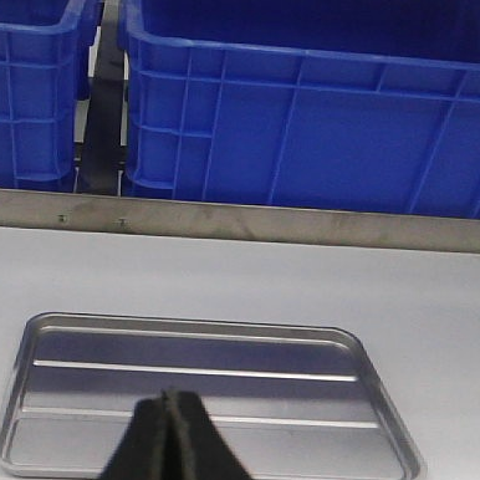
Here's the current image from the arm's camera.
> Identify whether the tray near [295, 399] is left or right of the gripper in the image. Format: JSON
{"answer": "right"}
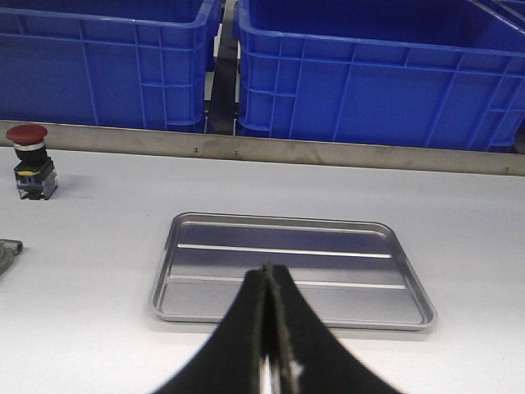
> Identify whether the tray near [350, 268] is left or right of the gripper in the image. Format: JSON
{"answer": "right"}
